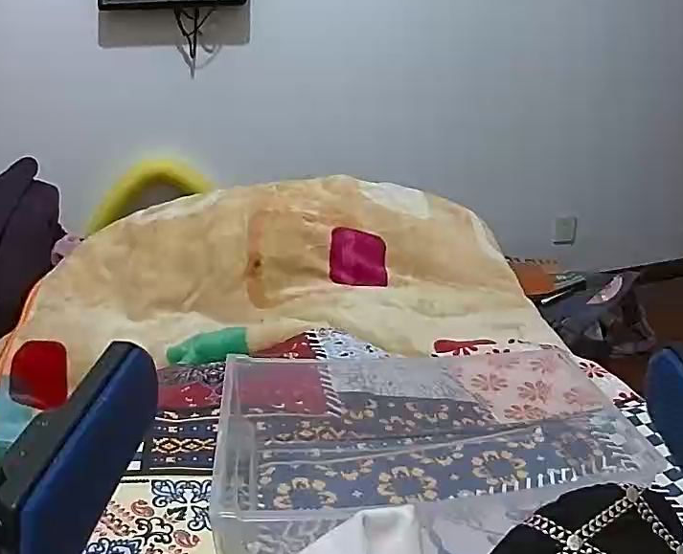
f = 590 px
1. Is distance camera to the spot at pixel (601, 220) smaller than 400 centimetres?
yep
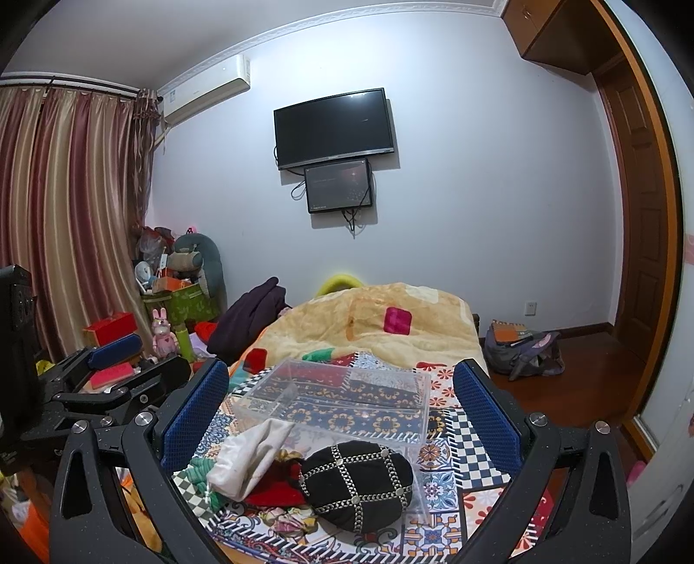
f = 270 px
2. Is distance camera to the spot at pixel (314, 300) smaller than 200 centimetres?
yep
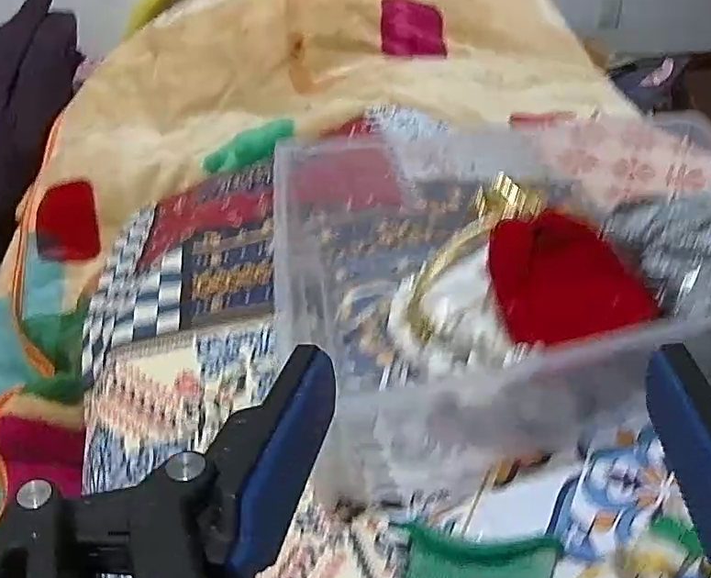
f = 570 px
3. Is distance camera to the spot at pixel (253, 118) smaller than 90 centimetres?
yep
